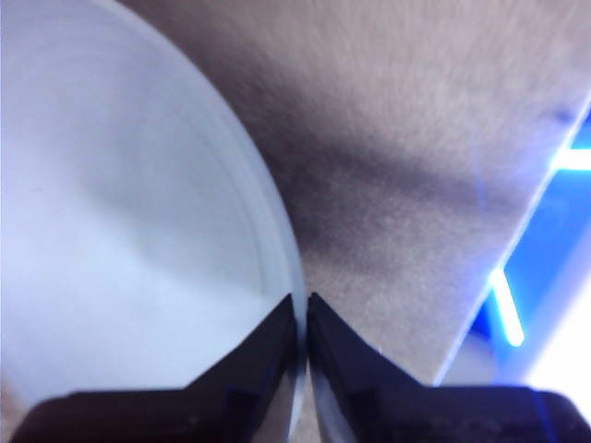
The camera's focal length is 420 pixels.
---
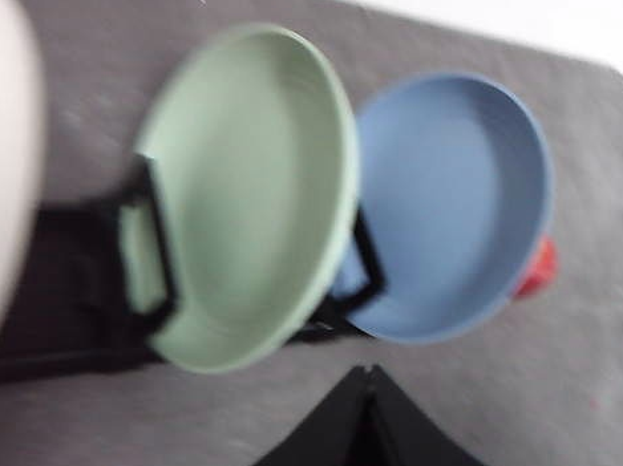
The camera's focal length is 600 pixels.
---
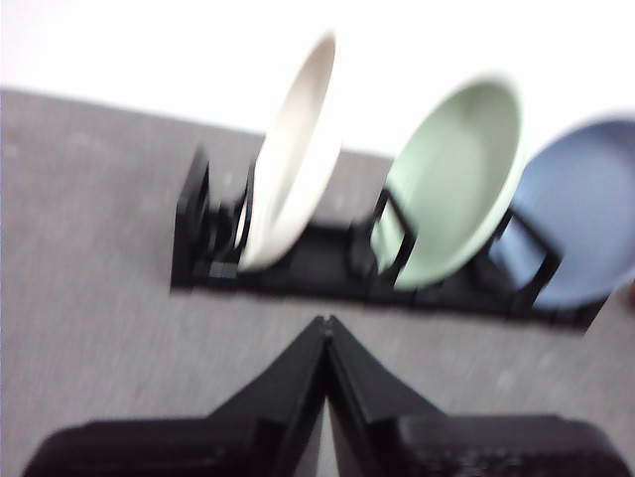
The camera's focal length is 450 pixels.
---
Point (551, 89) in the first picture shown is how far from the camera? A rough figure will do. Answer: 14 cm.
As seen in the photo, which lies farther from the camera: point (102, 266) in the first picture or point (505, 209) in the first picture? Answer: Point (102, 266) in the first picture.
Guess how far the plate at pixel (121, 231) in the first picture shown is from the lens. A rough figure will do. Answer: 17 cm.
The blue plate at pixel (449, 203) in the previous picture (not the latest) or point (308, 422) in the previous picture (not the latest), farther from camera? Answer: The blue plate at pixel (449, 203) in the previous picture (not the latest).
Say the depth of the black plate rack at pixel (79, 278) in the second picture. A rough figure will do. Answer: 40 cm.
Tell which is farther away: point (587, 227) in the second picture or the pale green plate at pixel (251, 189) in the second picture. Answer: Point (587, 227) in the second picture.
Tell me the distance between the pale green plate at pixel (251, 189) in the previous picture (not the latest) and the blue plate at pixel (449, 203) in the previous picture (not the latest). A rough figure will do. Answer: 16 cm.
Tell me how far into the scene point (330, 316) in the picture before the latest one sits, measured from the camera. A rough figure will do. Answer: 45 cm.
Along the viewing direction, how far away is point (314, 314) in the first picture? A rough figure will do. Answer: 11 cm.
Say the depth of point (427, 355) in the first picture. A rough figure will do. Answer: 17 cm.
